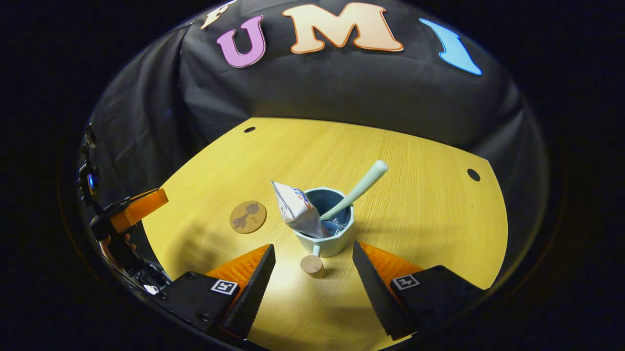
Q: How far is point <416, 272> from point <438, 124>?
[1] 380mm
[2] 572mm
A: 2
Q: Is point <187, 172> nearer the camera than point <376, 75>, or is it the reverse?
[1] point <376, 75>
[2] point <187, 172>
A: 1
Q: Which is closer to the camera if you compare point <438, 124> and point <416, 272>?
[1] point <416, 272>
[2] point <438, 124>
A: 1
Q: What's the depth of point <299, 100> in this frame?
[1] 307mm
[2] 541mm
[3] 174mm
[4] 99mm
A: 2
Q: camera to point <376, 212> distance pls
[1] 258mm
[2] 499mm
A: 1
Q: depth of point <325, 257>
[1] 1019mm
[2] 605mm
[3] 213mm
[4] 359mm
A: 3
